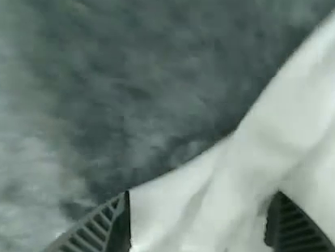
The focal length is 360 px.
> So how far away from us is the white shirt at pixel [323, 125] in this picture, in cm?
11.6
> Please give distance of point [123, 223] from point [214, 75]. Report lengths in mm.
55
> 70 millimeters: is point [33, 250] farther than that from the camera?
Yep
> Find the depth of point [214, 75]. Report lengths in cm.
11.3
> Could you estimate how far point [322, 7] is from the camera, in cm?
10.7
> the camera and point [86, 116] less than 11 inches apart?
Yep
